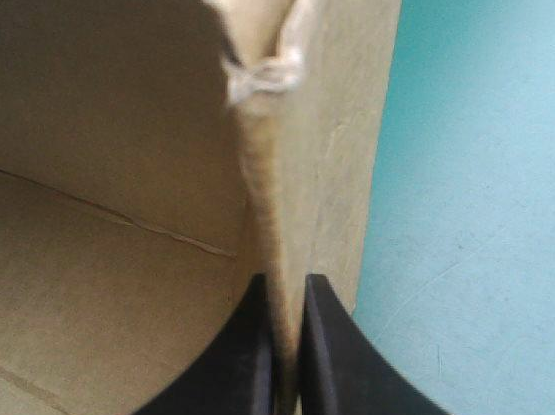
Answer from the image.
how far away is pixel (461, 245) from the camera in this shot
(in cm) 25.0
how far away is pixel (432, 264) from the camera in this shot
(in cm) 24.8
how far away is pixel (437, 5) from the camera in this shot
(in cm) 32.8
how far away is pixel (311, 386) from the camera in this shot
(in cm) 8.8
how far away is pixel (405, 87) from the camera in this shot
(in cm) 30.0
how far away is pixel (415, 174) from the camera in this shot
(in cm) 27.1
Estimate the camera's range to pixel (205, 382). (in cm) 7.6
